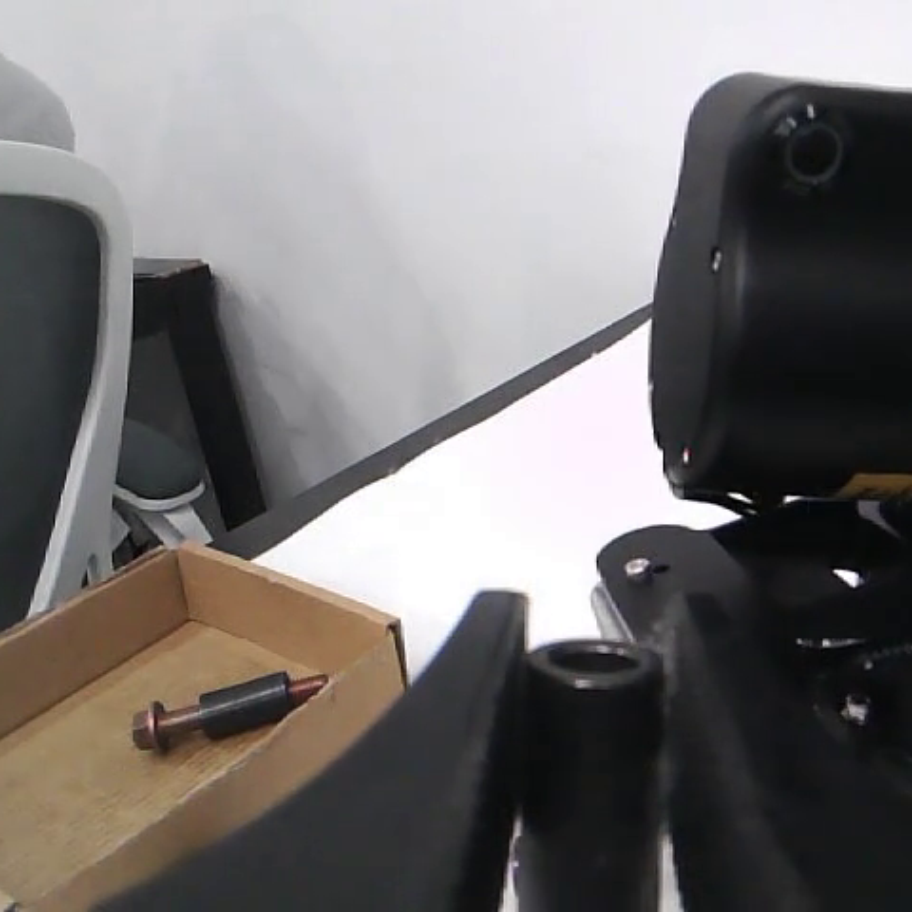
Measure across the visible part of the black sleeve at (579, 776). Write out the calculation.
Actual size ≈ 1.5 cm
Edges: (525, 775), (657, 778)
Size in the image = √((657 - 525)² + (778 - 775)²) = 132 px
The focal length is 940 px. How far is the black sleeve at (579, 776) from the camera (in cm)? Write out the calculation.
Depth = focal length · actual size / size in the image = 940 · 1.5 / 132 = 10.7 cm
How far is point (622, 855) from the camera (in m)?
0.10
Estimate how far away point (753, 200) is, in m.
0.15
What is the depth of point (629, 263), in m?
0.89
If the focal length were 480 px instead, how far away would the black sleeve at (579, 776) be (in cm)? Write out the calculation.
Depth = focal length · actual size / size in the image = 480 · 1.5 / 132 = 5.5 cm
